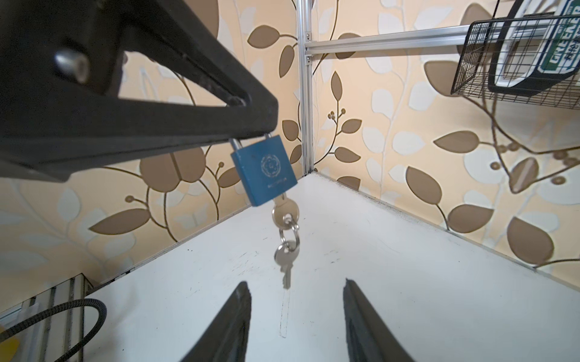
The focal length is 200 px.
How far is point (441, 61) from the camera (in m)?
0.445
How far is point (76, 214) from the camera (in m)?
0.433
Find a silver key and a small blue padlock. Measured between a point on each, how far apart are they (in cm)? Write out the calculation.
Silver key: pixel (285, 205), depth: about 9.5 cm
Small blue padlock: pixel (260, 160), depth: about 8.8 cm
Offset in the image plane: about 2.2 cm
Depth offset = 9.5 - 8.8 = 0.7 cm
Total distance = sqrt(offset in the image plane^2 + depth offset^2) = sqrt(2.2^2 + 0.7^2) = 2.3 cm
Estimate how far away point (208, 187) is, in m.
0.619
